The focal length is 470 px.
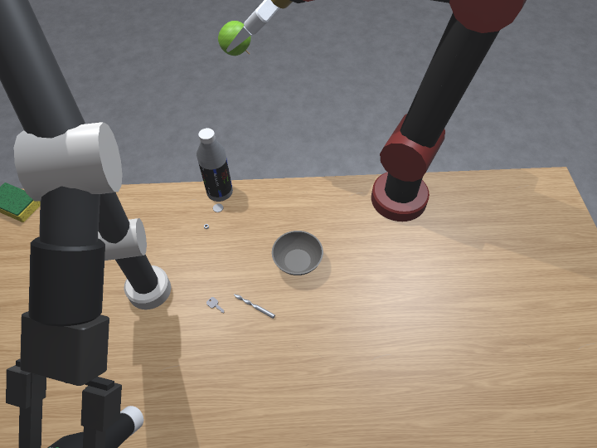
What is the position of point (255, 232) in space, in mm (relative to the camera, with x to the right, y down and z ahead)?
(-90, 18, 993)

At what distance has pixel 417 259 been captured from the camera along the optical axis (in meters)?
0.951

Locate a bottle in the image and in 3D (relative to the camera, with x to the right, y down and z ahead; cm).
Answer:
(214, 167), at (-16.9, -11.4, 95.4)

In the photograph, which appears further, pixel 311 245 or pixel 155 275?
pixel 311 245

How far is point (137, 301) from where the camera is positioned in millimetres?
867

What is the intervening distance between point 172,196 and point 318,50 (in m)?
1.859

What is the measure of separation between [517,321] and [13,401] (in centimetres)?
79.8

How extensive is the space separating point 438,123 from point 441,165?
4.552 feet

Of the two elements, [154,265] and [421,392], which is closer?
[421,392]

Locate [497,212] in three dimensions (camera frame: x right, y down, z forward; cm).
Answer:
(43.1, -2.4, 101.7)

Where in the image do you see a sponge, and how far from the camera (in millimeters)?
(12, 202), 1007 millimeters

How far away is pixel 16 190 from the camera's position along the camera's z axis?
3.368ft

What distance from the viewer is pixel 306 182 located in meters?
1.071

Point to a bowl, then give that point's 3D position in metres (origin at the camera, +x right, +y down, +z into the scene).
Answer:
(297,252), at (-0.002, 0.058, 0.958)

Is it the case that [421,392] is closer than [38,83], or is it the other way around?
[38,83]

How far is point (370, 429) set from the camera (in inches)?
30.06

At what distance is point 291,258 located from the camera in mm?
950

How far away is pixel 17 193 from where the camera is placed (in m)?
1.021

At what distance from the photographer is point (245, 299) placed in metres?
0.896

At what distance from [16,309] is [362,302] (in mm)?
654
